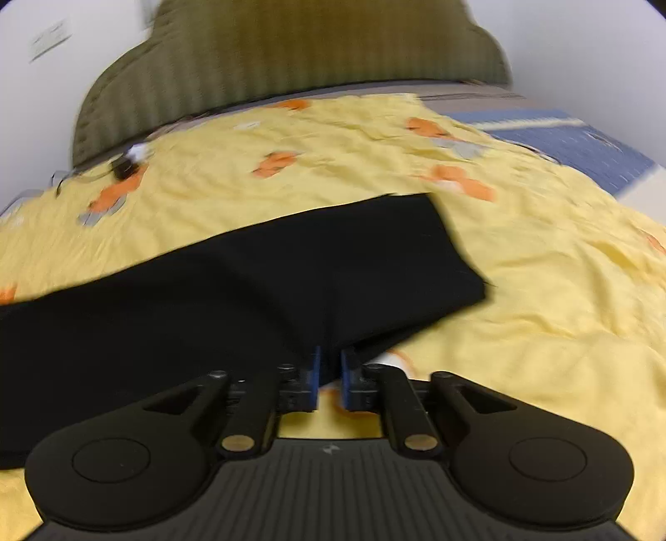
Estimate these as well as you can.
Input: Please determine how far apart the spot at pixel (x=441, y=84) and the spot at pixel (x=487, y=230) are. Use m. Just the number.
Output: 1.237
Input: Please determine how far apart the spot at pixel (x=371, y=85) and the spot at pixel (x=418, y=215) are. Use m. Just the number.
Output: 1.144
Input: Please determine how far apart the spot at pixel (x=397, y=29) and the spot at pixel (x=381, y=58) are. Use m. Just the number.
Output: 0.178
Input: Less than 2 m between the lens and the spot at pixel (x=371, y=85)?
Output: yes
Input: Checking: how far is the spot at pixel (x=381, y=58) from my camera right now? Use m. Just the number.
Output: 1.099
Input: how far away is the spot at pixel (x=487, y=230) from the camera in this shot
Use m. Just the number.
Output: 0.230
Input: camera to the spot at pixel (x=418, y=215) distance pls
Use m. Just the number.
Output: 0.220
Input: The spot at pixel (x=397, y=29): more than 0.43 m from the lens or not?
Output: yes
